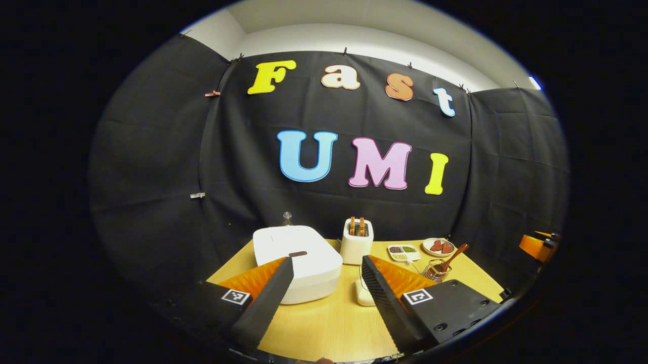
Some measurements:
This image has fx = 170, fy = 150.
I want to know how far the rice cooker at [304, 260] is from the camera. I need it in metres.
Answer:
Depth: 0.358 m.
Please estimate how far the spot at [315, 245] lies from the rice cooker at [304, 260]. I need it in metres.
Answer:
Roughly 0.133 m.
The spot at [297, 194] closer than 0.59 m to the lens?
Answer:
Nope
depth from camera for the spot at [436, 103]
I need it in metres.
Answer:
That's 0.756 m.
